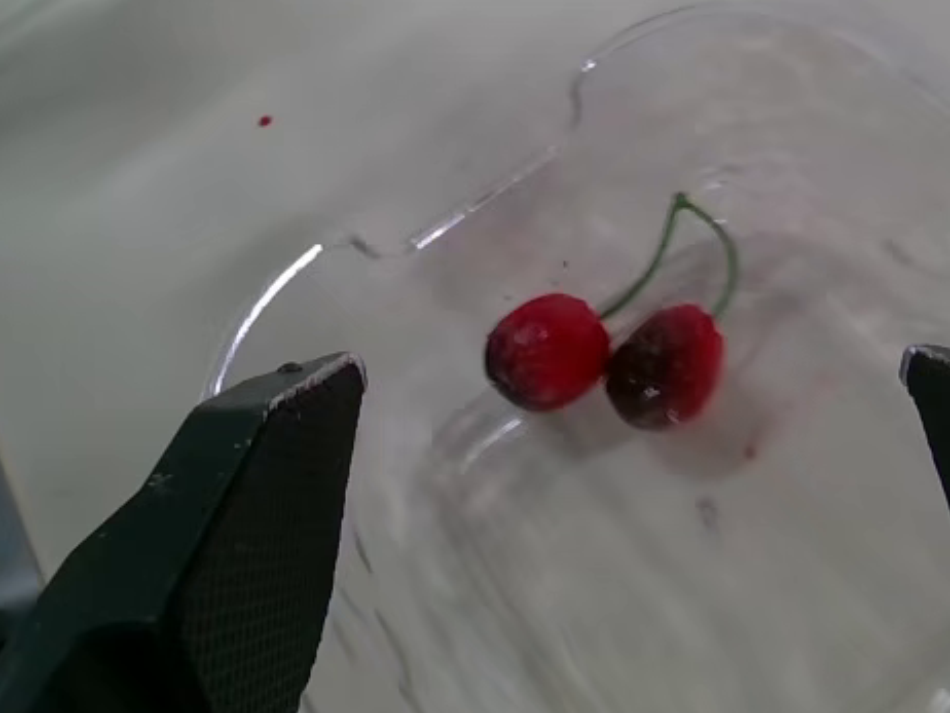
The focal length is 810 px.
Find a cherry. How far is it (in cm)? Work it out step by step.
Position in the image: (547, 352)
Edges: (503, 396), (591, 309)
Size in the image = √((591 - 503)² + (396 - 309)²) = 124 px
Physical size ≈ 3.0 cm
Depth = focal length × physical size / size in the image = 810 × 3.0 / 124 = 19.6 cm
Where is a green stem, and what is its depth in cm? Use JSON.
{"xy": [679, 202], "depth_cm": 22.3}
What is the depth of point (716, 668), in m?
0.179
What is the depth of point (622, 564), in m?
0.192
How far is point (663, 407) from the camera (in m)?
0.183
